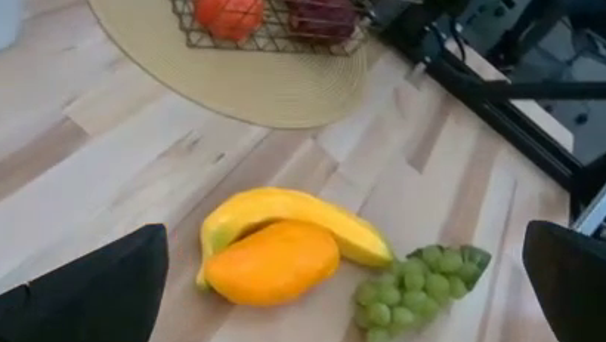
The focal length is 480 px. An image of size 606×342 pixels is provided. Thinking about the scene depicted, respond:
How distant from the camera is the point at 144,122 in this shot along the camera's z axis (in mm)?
428

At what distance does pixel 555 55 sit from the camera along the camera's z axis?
3298mm

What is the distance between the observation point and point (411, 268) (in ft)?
1.394

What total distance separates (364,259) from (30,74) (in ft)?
1.086

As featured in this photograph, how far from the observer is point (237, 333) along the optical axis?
0.361 meters

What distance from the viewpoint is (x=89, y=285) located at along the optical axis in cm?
7.6

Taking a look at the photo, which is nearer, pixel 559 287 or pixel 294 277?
pixel 559 287

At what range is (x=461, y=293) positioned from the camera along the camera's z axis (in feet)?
1.405

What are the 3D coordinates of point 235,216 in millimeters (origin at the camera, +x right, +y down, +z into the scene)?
(-54, 36, 384)

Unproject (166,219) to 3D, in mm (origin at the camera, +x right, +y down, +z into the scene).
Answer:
(-110, 39, 385)

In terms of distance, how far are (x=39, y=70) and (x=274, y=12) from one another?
0.310 m

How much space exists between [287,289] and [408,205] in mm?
232

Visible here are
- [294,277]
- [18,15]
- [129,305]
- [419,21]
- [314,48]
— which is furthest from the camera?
[419,21]

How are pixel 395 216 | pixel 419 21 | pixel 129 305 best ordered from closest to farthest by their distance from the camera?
1. pixel 129 305
2. pixel 395 216
3. pixel 419 21

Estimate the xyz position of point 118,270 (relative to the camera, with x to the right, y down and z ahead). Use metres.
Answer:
(-0.032, 0.017, 0.084)

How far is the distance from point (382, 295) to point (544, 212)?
0.397 meters

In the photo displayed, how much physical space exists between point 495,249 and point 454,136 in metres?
0.175

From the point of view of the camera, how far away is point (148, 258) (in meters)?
0.095

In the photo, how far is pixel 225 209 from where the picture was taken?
38.7 cm

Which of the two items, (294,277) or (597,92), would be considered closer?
(294,277)

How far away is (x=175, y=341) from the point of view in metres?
0.336

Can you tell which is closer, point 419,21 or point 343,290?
point 343,290

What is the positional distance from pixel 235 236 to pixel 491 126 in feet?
1.700
